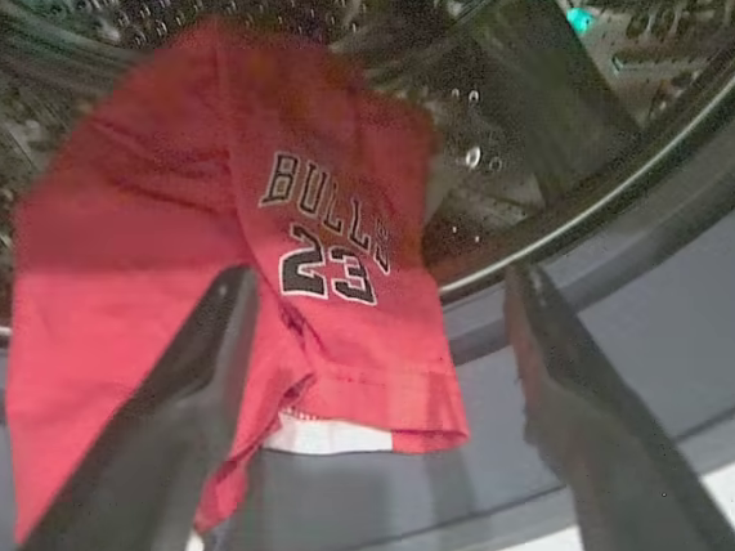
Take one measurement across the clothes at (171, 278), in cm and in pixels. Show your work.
Real size: about 13.2 cm
Endpoints: (13, 290), (424, 261)
Apparent size = sqrt((424 - 13)^2 + (290 - 261)^2) = 412 px
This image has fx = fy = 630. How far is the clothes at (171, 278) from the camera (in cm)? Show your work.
Distance = focal length * real size / apparent size = 630 * 13.2 / 412 = 20.2 cm
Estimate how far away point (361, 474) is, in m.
0.192
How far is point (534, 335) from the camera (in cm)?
9.0
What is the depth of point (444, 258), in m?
0.239
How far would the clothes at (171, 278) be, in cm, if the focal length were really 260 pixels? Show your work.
Distance = focal length * real size / apparent size = 260 * 13.2 / 412 = 8.3 cm
